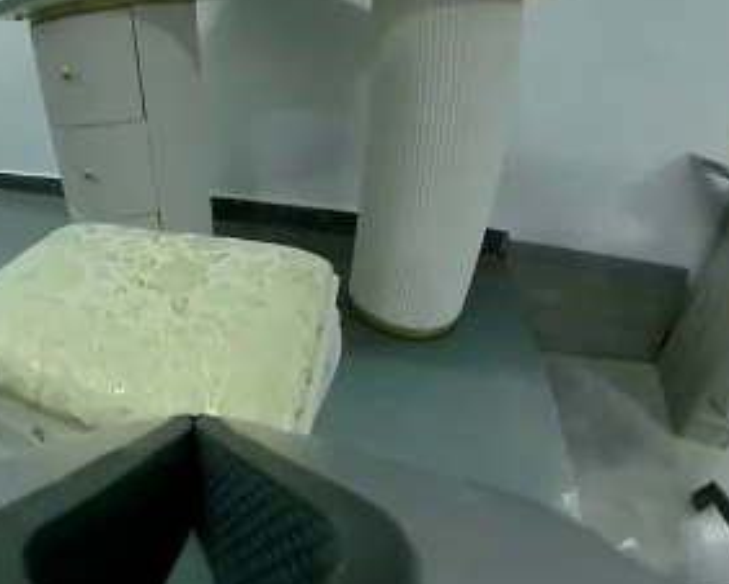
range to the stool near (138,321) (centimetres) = 26.5
